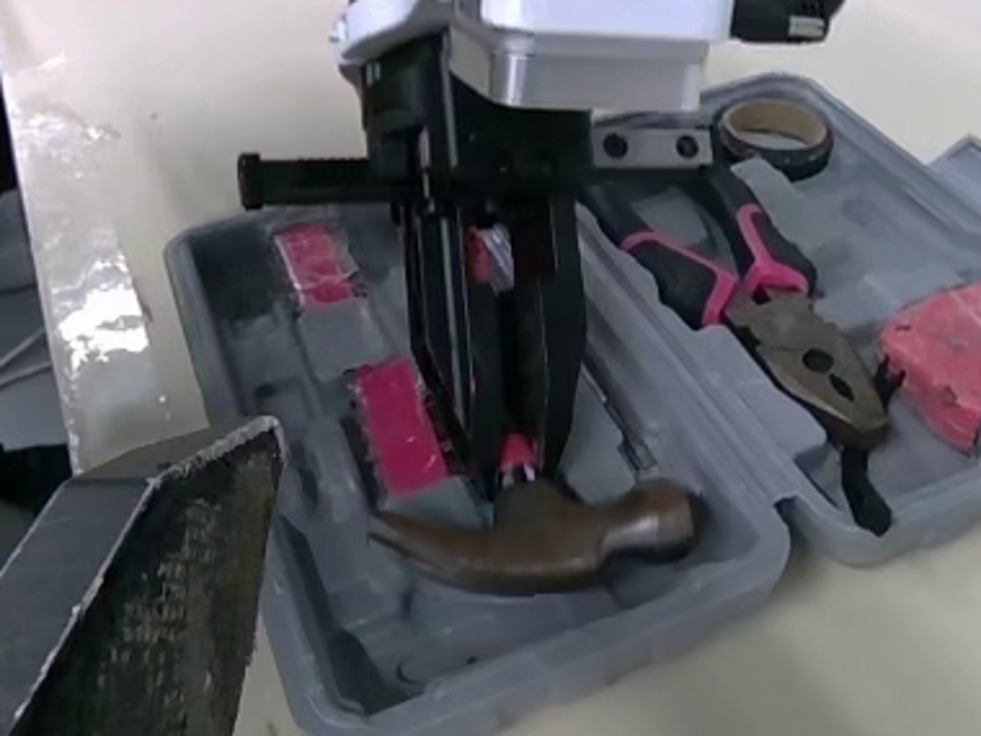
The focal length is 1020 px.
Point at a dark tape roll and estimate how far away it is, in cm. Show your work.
Location: (773, 130)
Endpoints: (719, 119), (828, 151)
Span in the image = sqrt((828 - 719)^2 + (151 - 119)^2) = 114 px
True span ≈ 4.1 cm
Depth = focal length * true span / span in the image = 1020 * 4.1 / 114 = 36.7 cm
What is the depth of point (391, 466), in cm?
26.3
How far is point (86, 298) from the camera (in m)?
0.348
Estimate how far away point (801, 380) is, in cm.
27.8
